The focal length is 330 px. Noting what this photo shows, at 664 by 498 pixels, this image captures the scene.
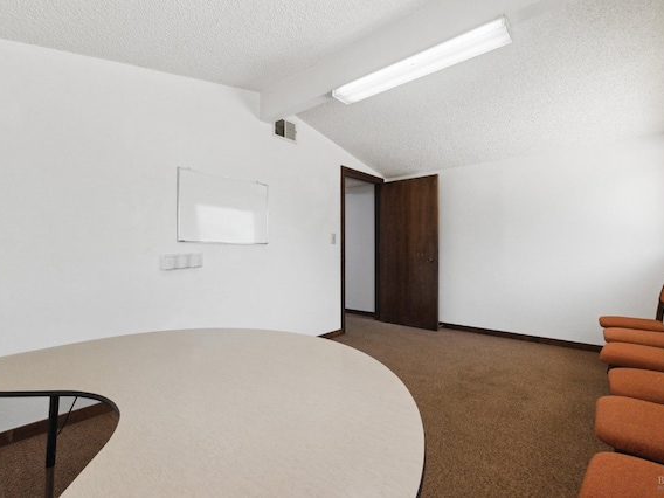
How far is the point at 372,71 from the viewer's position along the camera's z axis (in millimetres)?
2435

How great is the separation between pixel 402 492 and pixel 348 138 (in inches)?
157

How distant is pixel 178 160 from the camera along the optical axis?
2692 mm

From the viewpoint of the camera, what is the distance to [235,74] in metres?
2.80

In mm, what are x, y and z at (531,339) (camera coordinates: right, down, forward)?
(2454, 1117, 4107)

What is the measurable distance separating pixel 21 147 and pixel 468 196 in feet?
15.1

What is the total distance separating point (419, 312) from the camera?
4.82 m

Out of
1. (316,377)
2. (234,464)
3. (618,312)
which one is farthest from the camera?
(618,312)

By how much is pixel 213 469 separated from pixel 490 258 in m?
4.47

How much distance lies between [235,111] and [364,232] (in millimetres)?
3183

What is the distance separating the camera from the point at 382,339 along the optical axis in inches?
166

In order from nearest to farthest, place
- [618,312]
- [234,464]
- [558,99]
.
[234,464] → [558,99] → [618,312]

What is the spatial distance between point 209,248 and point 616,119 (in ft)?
13.3

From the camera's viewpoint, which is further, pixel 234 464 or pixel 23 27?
pixel 23 27

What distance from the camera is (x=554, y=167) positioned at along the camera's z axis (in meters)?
3.92

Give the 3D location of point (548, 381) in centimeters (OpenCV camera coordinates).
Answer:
(187, 114, 288)

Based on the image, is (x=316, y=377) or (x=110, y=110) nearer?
(x=316, y=377)

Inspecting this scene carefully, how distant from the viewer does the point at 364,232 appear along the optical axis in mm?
5748

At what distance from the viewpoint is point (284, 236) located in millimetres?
3597

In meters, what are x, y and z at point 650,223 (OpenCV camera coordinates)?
(3.24, -0.26, 3.42)

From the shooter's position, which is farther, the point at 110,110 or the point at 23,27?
the point at 110,110

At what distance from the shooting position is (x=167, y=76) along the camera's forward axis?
103 inches

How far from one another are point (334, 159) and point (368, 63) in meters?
1.87
